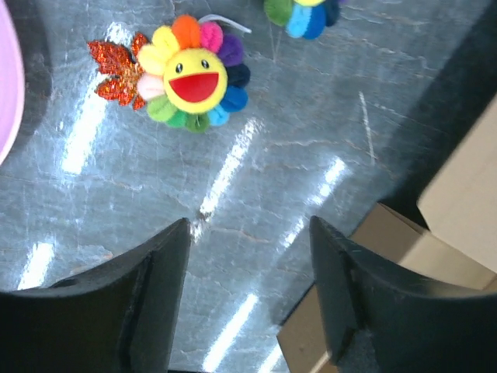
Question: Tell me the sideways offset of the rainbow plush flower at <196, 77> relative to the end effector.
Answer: Left: 33 mm

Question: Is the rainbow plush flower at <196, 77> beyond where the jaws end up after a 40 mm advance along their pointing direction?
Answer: Yes

